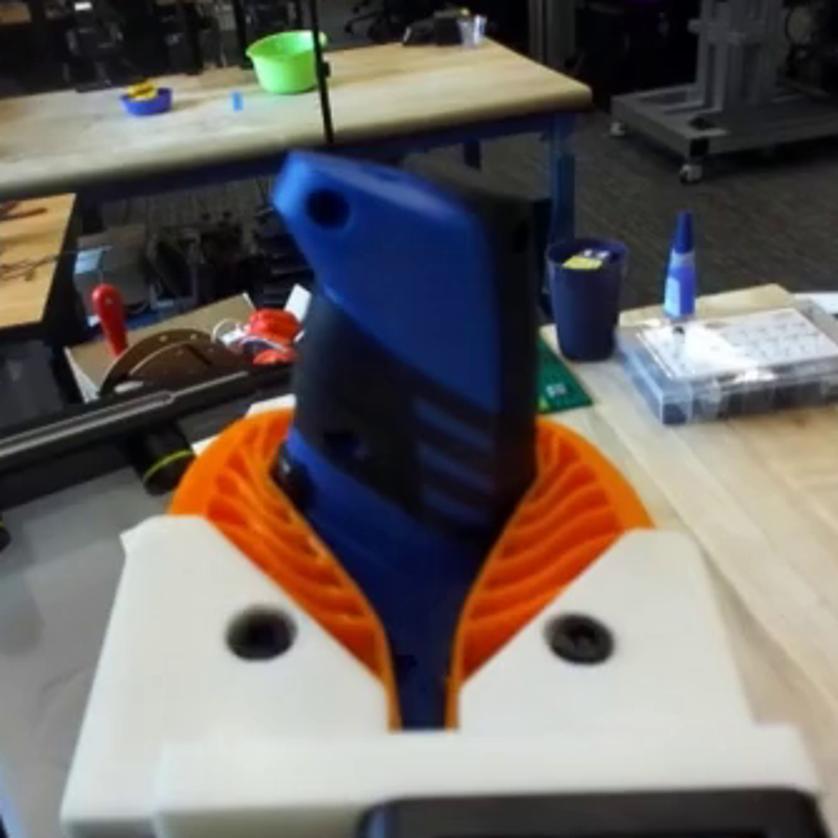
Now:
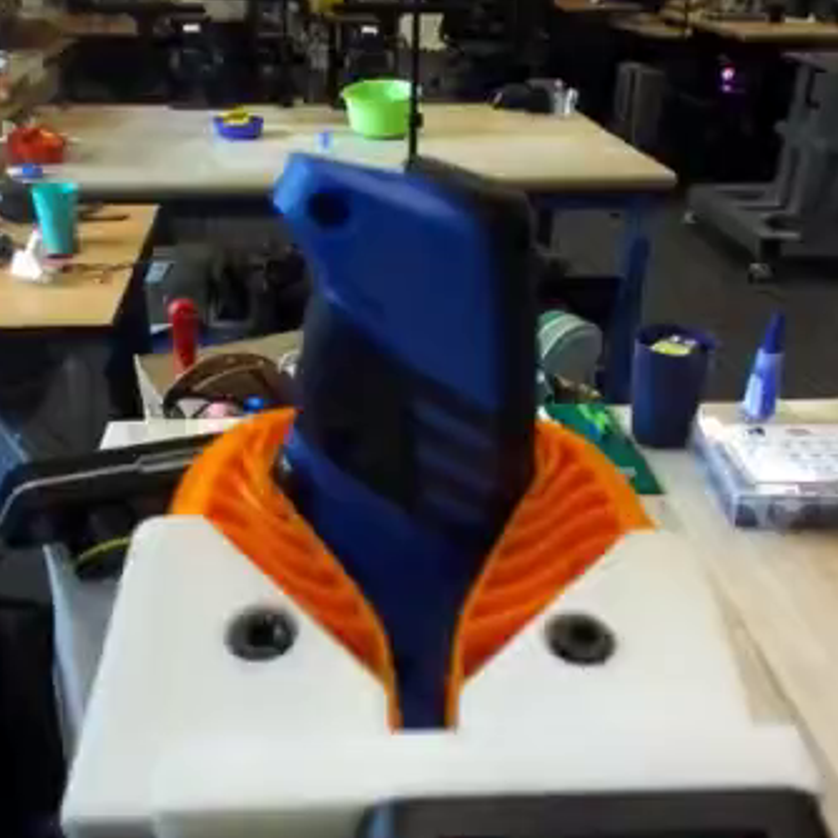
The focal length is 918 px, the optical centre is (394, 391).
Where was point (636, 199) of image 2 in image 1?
[556, 119]
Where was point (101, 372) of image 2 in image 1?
[46, 370]
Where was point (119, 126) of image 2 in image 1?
[25, 118]
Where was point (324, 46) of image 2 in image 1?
[229, 6]
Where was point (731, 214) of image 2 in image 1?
[657, 120]
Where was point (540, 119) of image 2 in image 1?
[451, 51]
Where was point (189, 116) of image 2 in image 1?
[96, 97]
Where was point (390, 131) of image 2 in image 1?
[301, 85]
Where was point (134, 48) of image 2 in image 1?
[29, 35]
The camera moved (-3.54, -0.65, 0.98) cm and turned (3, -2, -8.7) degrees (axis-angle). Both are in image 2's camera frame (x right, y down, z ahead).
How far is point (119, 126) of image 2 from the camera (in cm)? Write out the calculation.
Same point in image 1: (25, 118)
Lens distortion: small
Without the rotation = (25, 118) rotated by (-3, 2, 8.7) degrees = (107, 124)
Shift in x = 107 − 119 = -12 px
Pixels from centre = 107 − 394 = -287 px
Depth = (focal length × move right − pixels from centre × move ahead) ÷ shift = (918 × (-3.54) − (-287) × 0.98) ÷ (-12) = (-3249.72 − (-281.26)) ÷ (-12) = -2968.46 ÷ (-12) = 247.4 cm
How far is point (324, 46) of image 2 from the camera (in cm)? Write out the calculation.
Same point in image 1: (229, 6)
Lens distortion: small
Without the rotation = (229, 6) rotated by (-3, 2, 8.7) degrees = (320, 45)
Shift in x = 320 − 324 = -4 px, too small to triangulate
Depth by eye ≈ 388.5 cm
